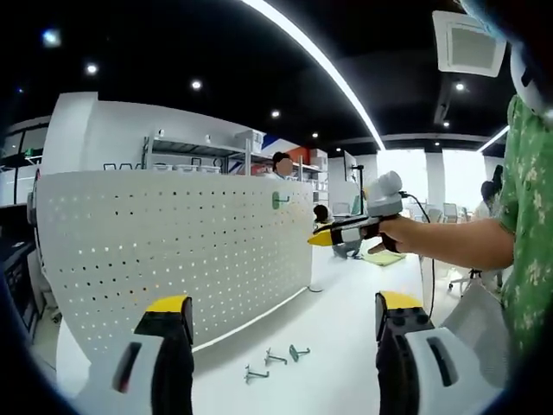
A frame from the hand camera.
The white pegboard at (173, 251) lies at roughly 0.27 m from the camera.
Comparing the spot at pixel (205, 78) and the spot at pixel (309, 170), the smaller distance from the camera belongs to the spot at pixel (205, 78).
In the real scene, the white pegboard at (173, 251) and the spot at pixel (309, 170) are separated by 4.44 m, point to point.
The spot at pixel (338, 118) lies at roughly 3.73 m from the camera.
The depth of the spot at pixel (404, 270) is 0.66 m.
